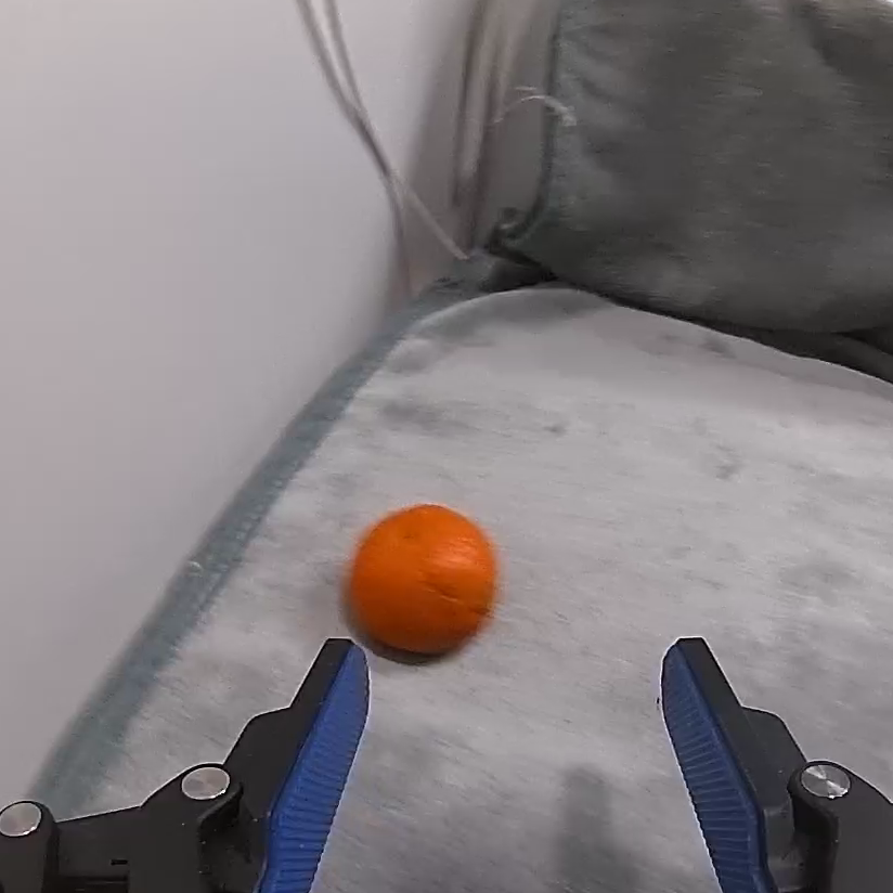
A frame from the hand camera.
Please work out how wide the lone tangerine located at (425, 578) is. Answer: Looks like 3.9 cm.
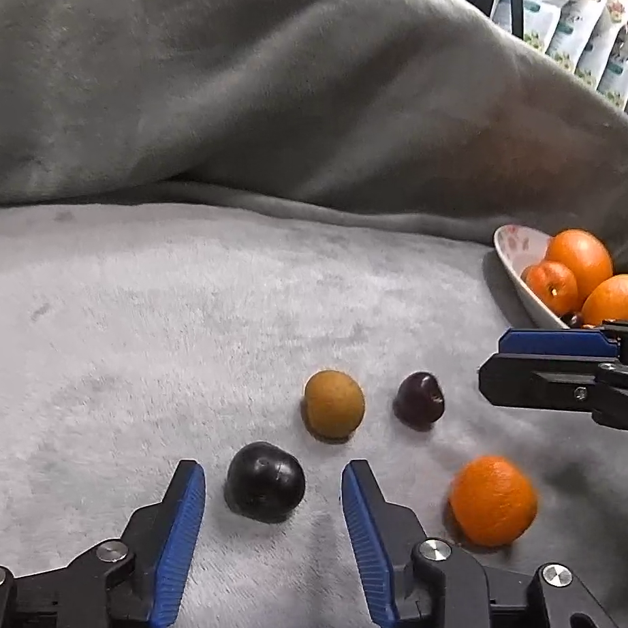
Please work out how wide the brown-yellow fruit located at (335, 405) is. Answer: Looks like 2.6 cm.
